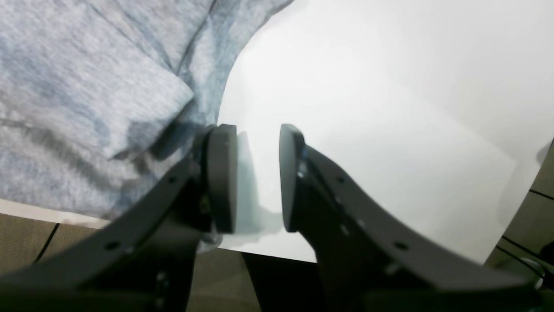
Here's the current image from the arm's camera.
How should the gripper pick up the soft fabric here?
Pinch a raised fold of the fabric between the two fingers and lift it gently, without pressing down hard on the surface beneath.
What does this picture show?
A dark two-fingered gripper reaches over a white surface with a crumpled piece of greyish-blue fabric lying on its left side, and a brownish tiled floor is visible beyond the edges.
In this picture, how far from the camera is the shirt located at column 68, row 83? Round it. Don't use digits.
Five inches
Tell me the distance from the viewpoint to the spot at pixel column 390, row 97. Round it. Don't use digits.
Eight inches
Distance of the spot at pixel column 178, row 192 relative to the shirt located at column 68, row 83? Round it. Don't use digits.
Four inches
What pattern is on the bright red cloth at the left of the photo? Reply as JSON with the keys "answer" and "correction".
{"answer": null, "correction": "The cloth at the left is not bright red; it is a mottled greyish blue."}
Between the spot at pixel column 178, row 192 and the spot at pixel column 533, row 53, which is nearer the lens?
The spot at pixel column 178, row 192
